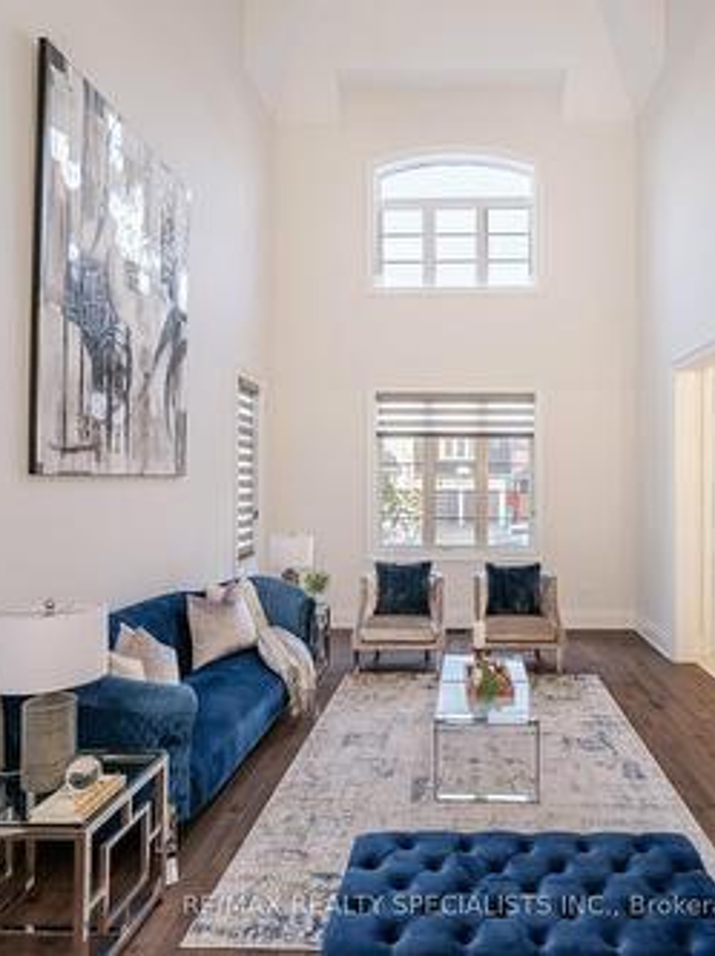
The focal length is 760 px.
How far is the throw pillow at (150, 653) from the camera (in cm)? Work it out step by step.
Opposite edges: (116, 636), (180, 678)
Real span ≈ 37.1 cm
Span in pixels = √((180 - 116)² + (678 - 636)²) = 77 px
Depth = focal length · real span / span in pixels = 760 · 37.1 / 77 = 366.2 cm
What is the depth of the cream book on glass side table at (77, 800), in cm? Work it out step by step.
Opposite edges: (28, 816), (125, 785)
Real span ≈ 32.4 cm
Span in pixels = √((125 - 28)² + (816 - 785)²) = 102 px
Depth = focal length · real span / span in pixels = 760 · 32.4 / 102 = 241.4 cm
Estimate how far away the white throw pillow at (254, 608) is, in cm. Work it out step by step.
Opposite edges: (238, 578), (268, 627)
Real span ≈ 39.2 cm
Span in pixels = √((268 - 238)² + (627 - 578)²) = 57 px
Depth = focal length · real span / span in pixels = 760 · 39.2 / 57 = 522.7 cm
